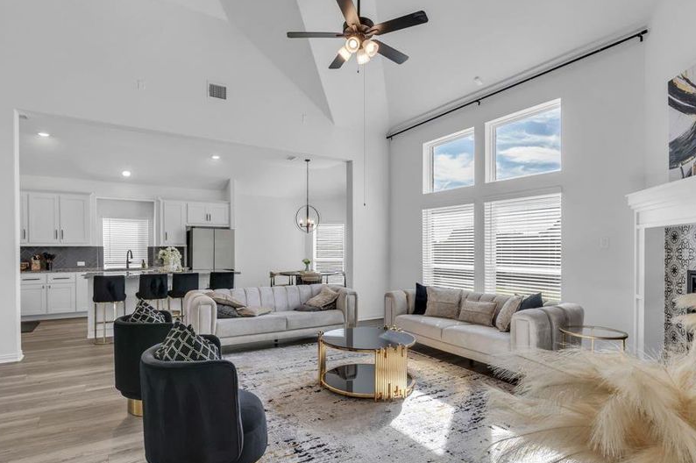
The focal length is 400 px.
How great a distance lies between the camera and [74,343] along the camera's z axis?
5.44 metres

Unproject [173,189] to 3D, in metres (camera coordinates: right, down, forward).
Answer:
(-3.76, -0.89, 8.60)

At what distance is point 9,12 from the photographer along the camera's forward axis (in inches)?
179

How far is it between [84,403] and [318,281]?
5428 millimetres

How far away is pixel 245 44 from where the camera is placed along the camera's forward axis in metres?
5.93

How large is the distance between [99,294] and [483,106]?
6.01 metres

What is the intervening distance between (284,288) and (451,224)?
2789 millimetres

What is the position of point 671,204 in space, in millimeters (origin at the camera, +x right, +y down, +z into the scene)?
(2659, -218, 3332)

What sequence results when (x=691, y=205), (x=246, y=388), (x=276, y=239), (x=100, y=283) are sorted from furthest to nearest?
(x=276, y=239)
(x=100, y=283)
(x=246, y=388)
(x=691, y=205)

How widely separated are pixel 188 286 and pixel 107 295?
1093mm

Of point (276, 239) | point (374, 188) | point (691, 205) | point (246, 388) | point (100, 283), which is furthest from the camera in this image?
point (276, 239)

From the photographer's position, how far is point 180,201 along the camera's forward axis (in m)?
8.44

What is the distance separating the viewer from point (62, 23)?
4.82 meters

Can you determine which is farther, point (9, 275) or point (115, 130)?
point (115, 130)

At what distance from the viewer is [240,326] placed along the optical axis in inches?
196

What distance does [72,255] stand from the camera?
7637mm

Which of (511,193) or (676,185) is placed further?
(511,193)

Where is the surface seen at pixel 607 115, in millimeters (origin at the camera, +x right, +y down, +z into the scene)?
(2828, -1265, 4436)

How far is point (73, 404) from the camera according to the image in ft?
11.1

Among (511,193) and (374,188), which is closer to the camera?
(511,193)

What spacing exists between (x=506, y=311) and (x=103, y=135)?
632 cm

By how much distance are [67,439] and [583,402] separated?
11.5ft

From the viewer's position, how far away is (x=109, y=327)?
5977mm
